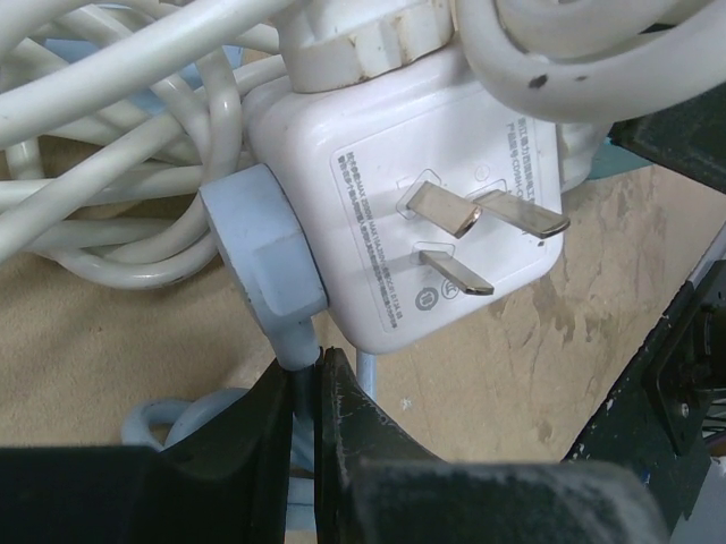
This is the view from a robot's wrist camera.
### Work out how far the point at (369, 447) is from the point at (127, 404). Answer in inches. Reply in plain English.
The point at (127, 404) lies at a distance from the point at (369, 447) of about 3.7 in.

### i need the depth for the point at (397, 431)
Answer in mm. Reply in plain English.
The depth of the point at (397, 431) is 91 mm.

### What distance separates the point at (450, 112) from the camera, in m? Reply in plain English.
The depth of the point at (450, 112) is 0.093 m.

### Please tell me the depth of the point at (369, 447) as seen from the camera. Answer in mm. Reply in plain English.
The estimated depth of the point at (369, 447) from the camera is 82 mm.

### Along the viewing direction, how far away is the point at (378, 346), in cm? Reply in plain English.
The camera sees the point at (378, 346) at a depth of 10.7 cm.

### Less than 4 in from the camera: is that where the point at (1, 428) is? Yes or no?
no

